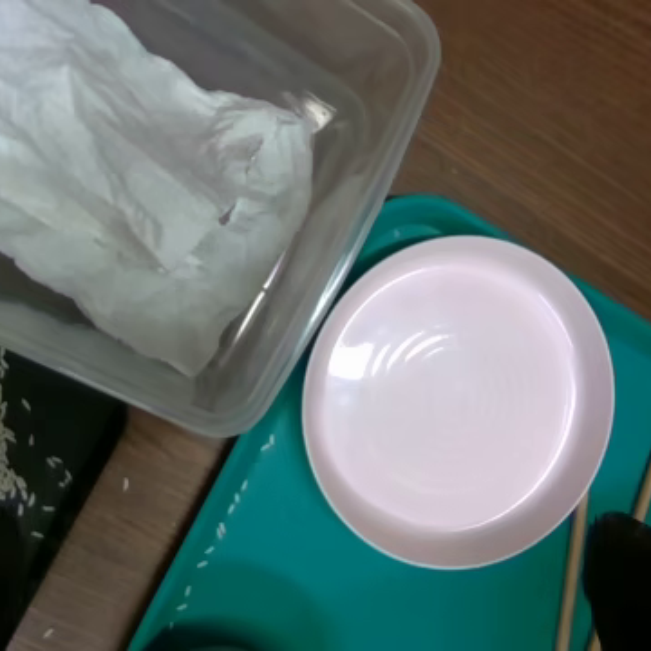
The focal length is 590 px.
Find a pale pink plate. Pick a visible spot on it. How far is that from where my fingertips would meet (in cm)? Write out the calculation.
Where the fingertips would meet: at (302, 536), depth ≈ 9.5 cm
Pale pink plate: at (460, 398), depth ≈ 34.6 cm
Forward = object depth - fingertip depth = 34.6 - 9.5 = 25.1 cm
Right of the fingertips ≈ 9.1 cm
Down from the fingertips ≈ 0.8 cm
Distance = √(forward² + right² + down²) = √(25.1² + 9.1² + 0.8²) = 26.7 cm
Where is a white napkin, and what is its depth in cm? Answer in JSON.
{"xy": [118, 174], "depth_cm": 24.9}
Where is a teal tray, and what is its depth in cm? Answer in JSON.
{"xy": [275, 586], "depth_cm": 33.4}
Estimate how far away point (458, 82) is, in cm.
34.3
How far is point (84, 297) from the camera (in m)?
0.288
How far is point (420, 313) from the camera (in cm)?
33.7
